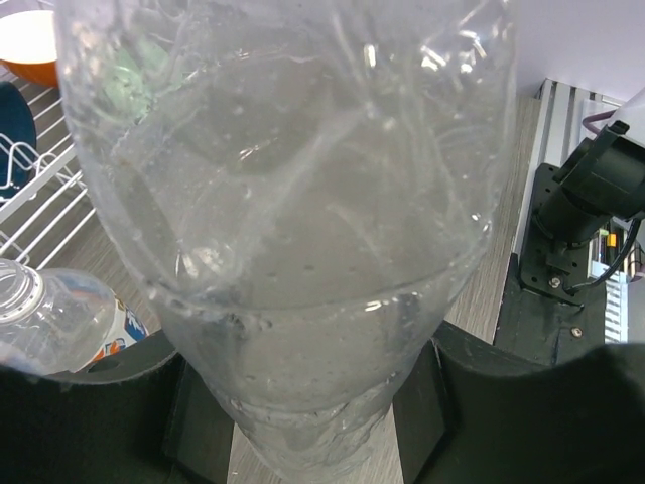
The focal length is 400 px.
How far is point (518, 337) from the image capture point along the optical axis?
394mm

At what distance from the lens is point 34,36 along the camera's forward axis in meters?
0.506

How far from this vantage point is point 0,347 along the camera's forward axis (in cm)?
19.6

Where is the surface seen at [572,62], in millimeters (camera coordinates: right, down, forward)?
(389, -284, 610)

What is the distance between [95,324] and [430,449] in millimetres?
207

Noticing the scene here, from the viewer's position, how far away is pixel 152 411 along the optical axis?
0.065 meters

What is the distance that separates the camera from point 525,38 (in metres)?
0.603

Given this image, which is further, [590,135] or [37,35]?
[590,135]

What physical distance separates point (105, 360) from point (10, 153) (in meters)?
0.439

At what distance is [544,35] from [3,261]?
71.2cm

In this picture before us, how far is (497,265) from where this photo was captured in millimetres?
440

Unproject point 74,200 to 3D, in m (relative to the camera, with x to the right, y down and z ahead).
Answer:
(-0.275, -0.049, 0.432)

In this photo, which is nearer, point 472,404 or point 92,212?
point 472,404

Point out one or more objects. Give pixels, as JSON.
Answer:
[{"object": "unlabelled clear bottle", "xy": [303, 253]}]

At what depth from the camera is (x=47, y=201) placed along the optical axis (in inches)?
16.95

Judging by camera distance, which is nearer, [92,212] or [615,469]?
[615,469]

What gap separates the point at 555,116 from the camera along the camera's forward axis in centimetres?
59.4

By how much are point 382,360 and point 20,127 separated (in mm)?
499
